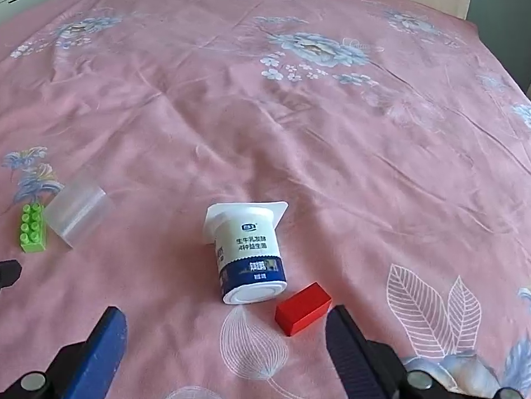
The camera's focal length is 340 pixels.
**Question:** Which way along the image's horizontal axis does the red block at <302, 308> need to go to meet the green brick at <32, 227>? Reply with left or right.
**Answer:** Left

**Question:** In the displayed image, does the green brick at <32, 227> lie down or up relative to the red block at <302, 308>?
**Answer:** Up

